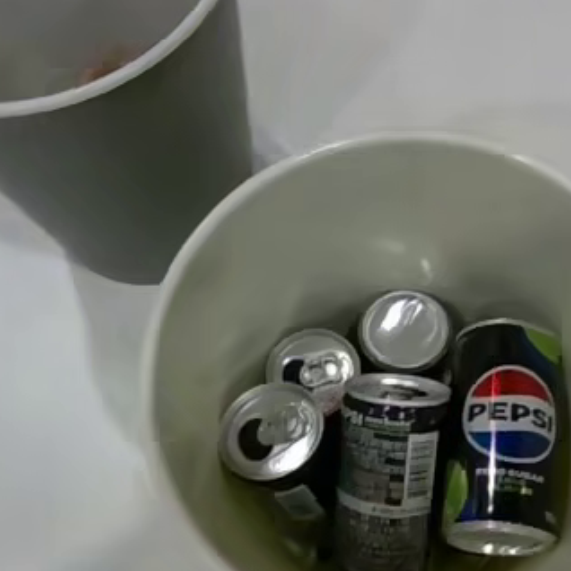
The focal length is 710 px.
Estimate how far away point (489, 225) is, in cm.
33.4
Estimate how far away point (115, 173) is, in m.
0.355
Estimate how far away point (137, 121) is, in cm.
32.3
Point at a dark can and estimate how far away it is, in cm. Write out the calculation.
Location: (385, 485)
Edge pixels: (339, 479), (433, 492)
Size in the image = √((433 − 339)² + (492 − 479)²) = 95 px
Real size ≈ 4.6 cm
Depth = focal length × real size / size in the image = 710 × 4.6 / 95 = 34.4 cm
